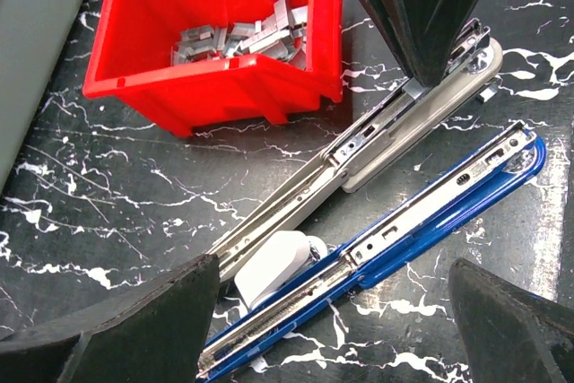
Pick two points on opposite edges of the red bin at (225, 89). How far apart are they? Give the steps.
True span ≈ 18.5 cm
Opposite edges: (88, 68), (341, 68)
Span in pixels = 341 − 88 = 253 px
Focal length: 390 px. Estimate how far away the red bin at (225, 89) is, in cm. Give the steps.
Depth = focal length × true span ÷ span in pixels = 390 × 18.5 ÷ 253 = 28.5 cm
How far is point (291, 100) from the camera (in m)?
0.289
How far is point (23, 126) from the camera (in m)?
0.387
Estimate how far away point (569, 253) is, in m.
0.239
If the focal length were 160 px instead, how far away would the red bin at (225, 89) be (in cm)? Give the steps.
Depth = focal length × true span ÷ span in pixels = 160 × 18.5 ÷ 253 = 11.7 cm
